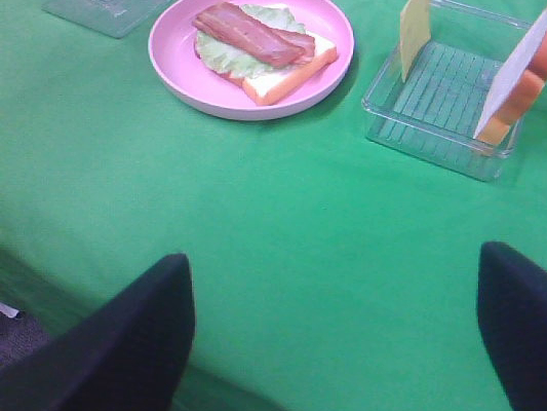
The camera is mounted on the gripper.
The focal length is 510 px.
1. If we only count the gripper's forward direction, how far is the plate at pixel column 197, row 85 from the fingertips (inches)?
Roughly 15.6 inches
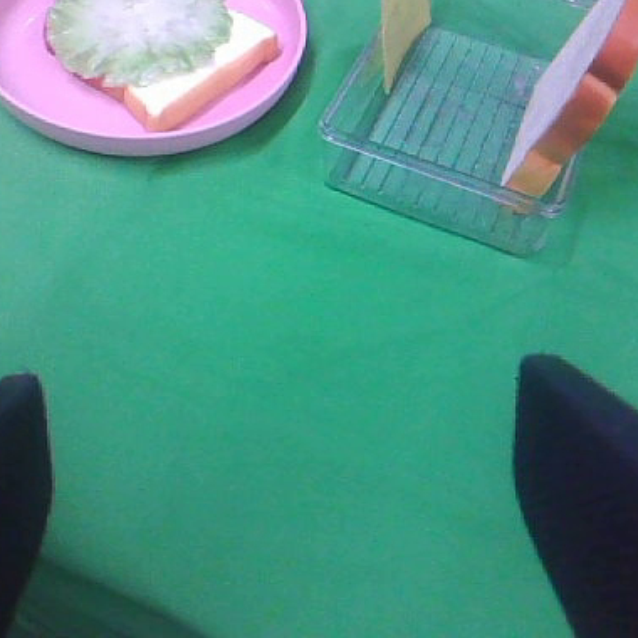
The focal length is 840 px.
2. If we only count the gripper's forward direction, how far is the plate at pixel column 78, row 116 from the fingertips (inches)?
Roughly 15.1 inches
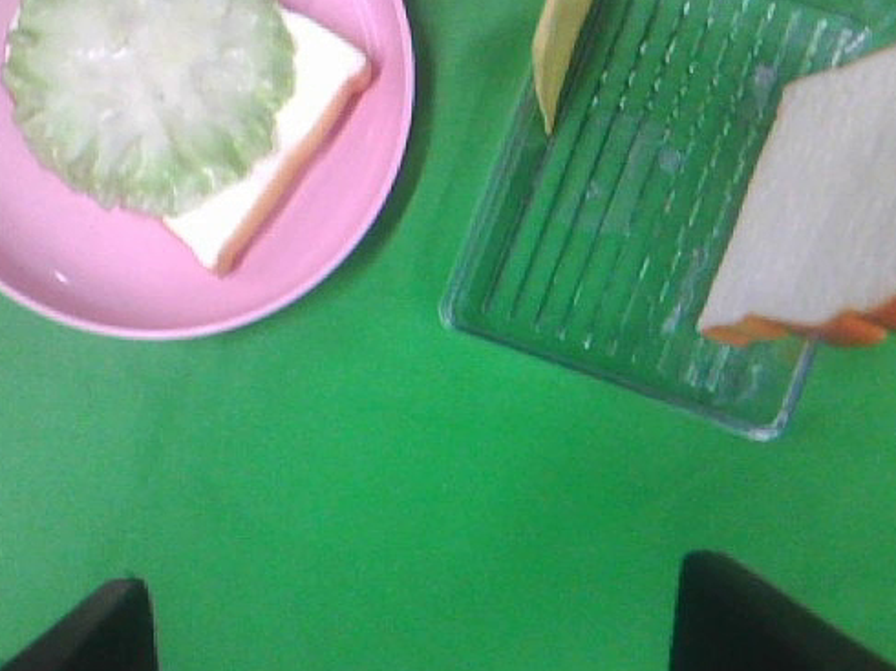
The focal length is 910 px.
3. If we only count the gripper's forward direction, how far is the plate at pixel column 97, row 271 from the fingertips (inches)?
Roughly 10.9 inches
